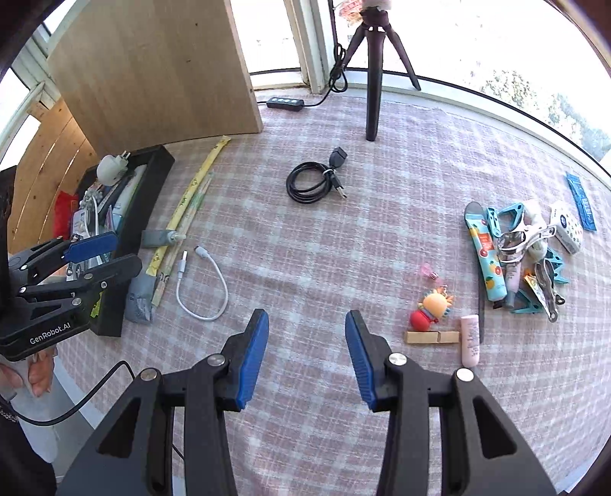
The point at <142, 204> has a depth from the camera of 30 cm.
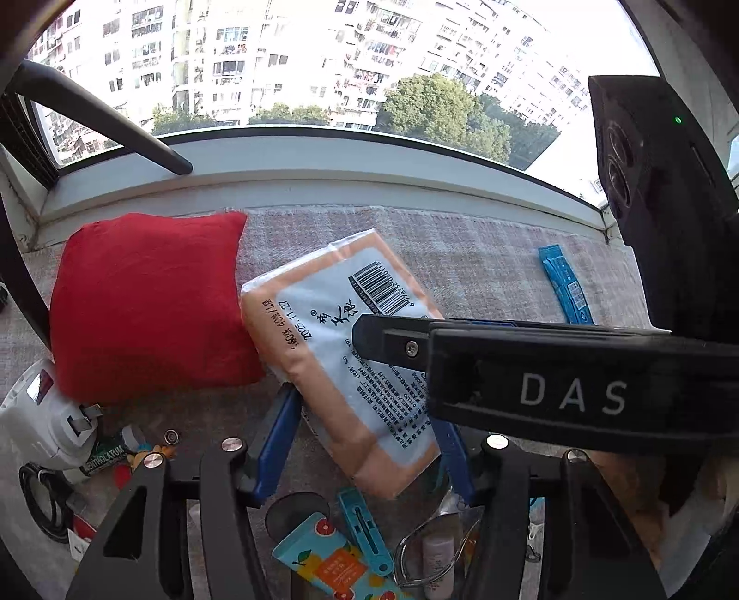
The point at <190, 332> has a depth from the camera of 10 cm.
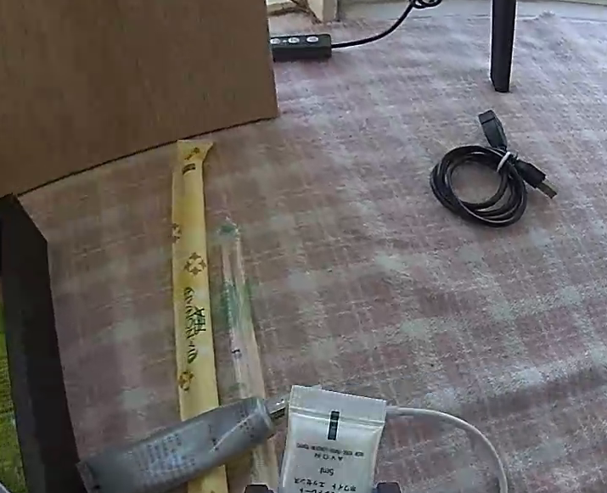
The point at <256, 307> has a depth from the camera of 27 cm.
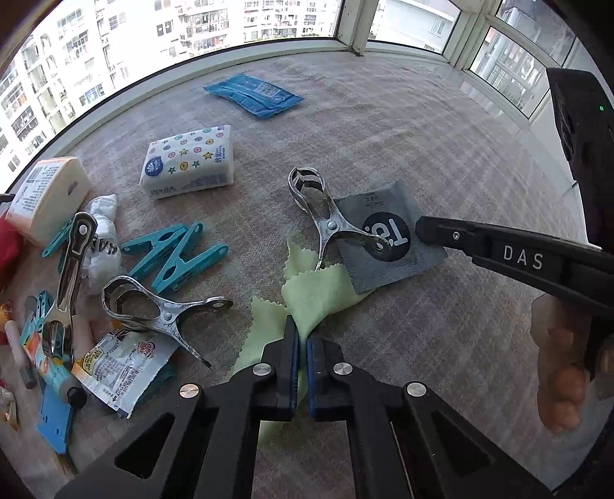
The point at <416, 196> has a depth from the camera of 19 cm.
